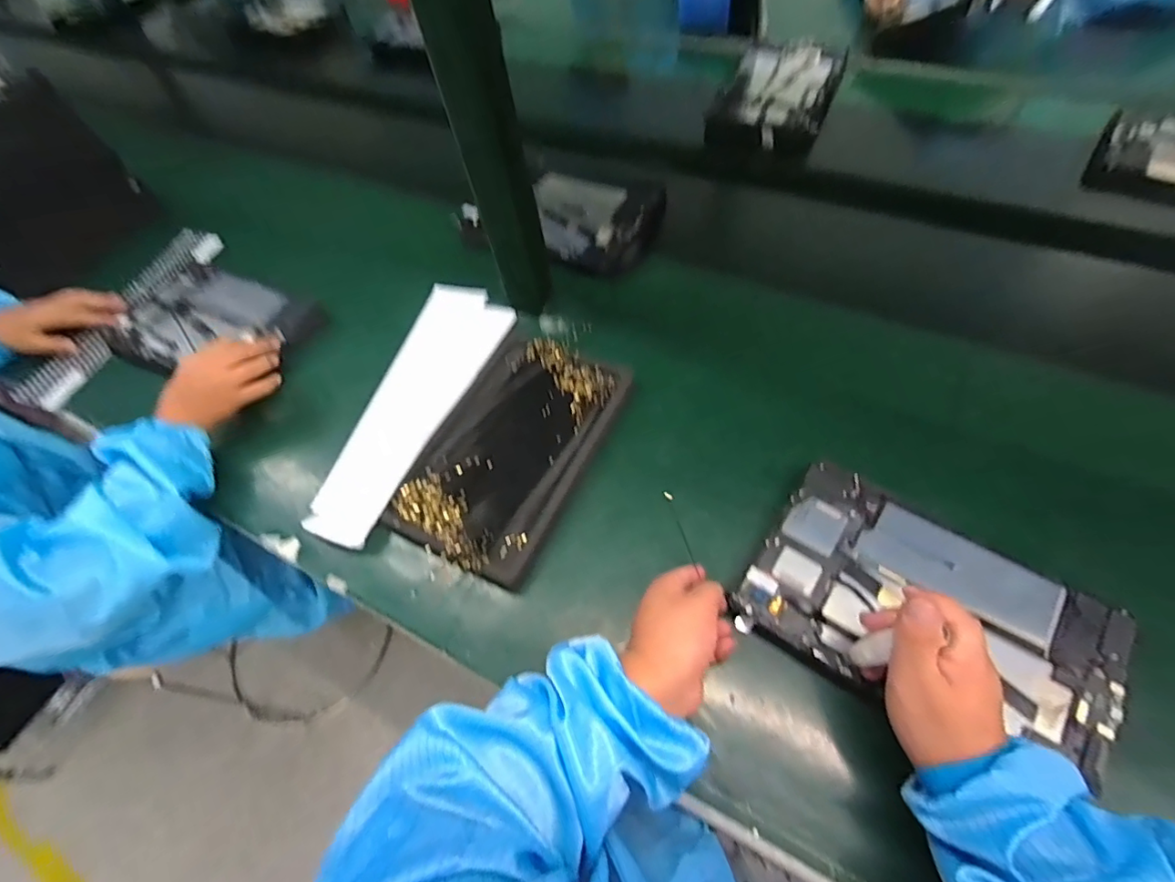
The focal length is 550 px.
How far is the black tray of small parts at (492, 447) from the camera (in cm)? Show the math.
Edge pixels: (567, 347), (445, 560)
Real size ≈ 24.0 cm
Size in pixels = sqrt((567 - 445)^2 + (560 - 347)^2) = 245 px
Depth = focal length * real size / size in pixels = 550 * 24.0 / 245 = 53.9 cm
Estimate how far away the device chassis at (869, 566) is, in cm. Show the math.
Edge pixels: (761, 542), (1122, 726)
Real size ≈ 29.7 cm
Size in pixels = sqrt((1122 - 761)^2 + (726 - 542)^2) = 405 px
Depth = focal length * real size / size in pixels = 550 * 29.7 / 405 = 40.3 cm
